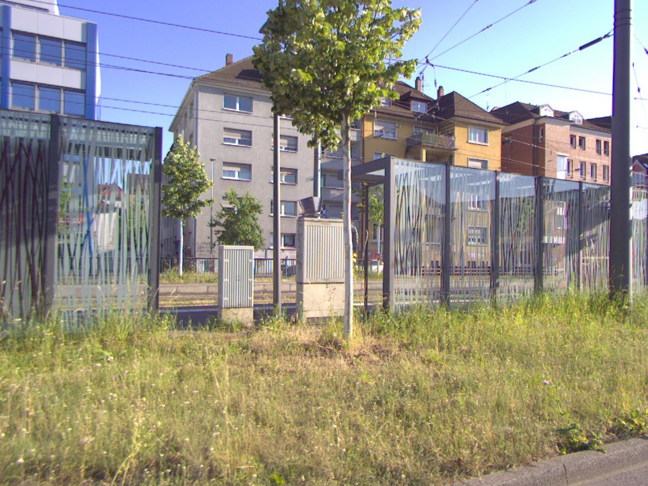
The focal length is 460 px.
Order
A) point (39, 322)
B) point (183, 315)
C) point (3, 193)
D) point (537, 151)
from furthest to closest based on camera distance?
1. point (537, 151)
2. point (183, 315)
3. point (3, 193)
4. point (39, 322)

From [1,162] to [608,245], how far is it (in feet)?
32.8

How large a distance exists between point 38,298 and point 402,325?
4940mm

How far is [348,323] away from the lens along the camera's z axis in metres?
5.75

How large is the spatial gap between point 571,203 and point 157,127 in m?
8.41

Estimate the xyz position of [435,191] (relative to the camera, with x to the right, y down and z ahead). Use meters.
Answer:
(1.97, -0.88, 8.13)

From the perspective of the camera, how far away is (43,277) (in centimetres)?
545

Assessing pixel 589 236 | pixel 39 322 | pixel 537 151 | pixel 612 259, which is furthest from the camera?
pixel 537 151

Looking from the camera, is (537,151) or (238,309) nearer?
(238,309)

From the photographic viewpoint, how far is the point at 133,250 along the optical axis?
5.87 meters

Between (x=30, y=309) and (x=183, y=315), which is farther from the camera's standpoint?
(x=183, y=315)

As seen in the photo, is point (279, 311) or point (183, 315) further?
point (279, 311)

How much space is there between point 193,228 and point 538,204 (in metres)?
31.4

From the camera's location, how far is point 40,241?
5.57 meters

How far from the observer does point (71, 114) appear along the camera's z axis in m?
5.57

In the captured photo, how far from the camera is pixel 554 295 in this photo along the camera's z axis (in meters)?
8.61

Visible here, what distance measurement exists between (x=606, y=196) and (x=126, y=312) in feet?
28.7

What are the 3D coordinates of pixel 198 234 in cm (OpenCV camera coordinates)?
(-1007, -66, 3673)

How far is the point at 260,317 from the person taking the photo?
668 cm

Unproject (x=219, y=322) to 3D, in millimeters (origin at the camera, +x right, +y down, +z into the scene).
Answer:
(-1488, 1097, 6507)

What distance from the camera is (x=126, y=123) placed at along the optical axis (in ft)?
19.2

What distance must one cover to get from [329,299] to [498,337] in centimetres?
253

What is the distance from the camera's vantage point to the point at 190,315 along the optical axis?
7.35 metres
